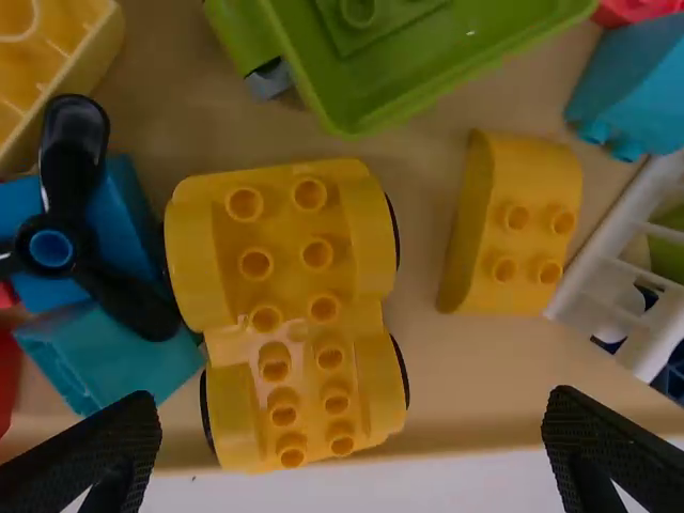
To point straight at the black propeller at (74, 204), the robot's hand shifts in its camera picture up.
To point straight at the yellow curved block at (529, 224), the robot's hand shifts in its camera picture up.
Moving straight along its axis, the tool tip reaches the level of the yellow curved block at (529, 224) after 5.0 cm.
The black propeller at (74, 204) lies to the gripper's left.
From the viewpoint of this photo, the black propeller at (74, 204) is 9.6 cm away.
Relative to my fingers, the yellow curved block at (529, 224) is on my right.
